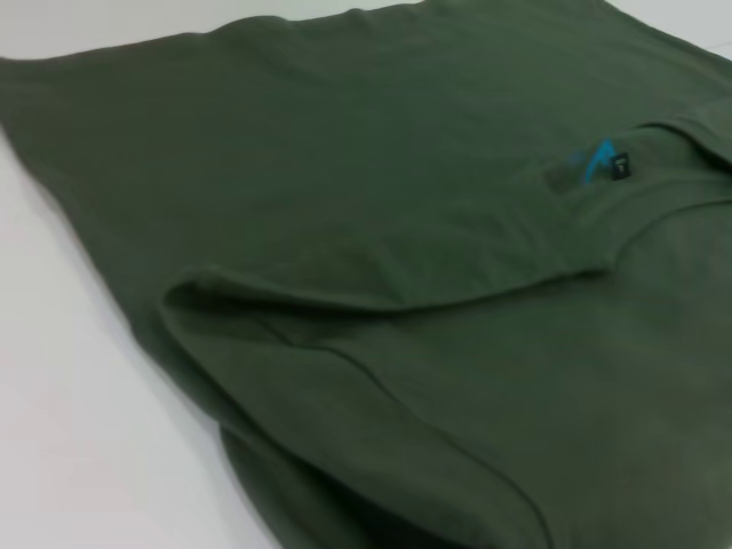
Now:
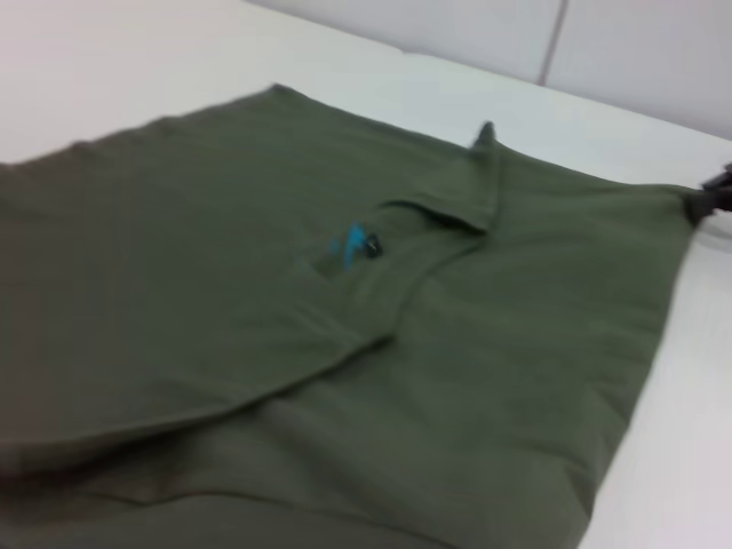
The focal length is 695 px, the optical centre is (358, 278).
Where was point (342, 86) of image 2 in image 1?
out of view
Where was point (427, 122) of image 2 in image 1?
out of view
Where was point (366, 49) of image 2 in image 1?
out of view
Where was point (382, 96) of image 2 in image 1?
out of view
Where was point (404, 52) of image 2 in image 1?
out of view
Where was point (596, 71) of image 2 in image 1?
out of view
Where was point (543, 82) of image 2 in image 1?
out of view
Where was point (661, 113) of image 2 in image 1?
out of view
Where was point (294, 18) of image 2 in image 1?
out of view
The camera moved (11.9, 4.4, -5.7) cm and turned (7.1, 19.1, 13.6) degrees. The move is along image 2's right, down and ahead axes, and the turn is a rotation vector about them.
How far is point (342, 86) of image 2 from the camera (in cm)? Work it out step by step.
Same point in image 1: out of view, so can't triangulate
Estimated depth ≈ 74.6 cm
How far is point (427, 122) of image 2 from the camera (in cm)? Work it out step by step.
Same point in image 1: out of view, so can't triangulate
Estimated depth ≈ 68.0 cm
